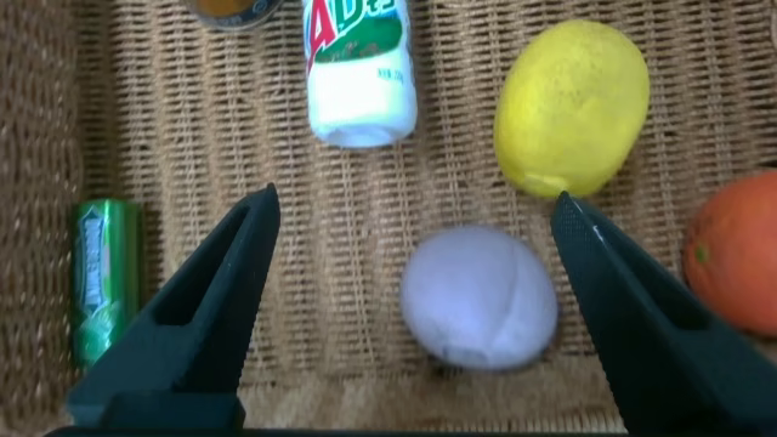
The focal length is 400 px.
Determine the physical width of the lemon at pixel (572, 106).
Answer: about 5.9 centimeters
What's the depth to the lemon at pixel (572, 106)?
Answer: about 15.7 centimeters
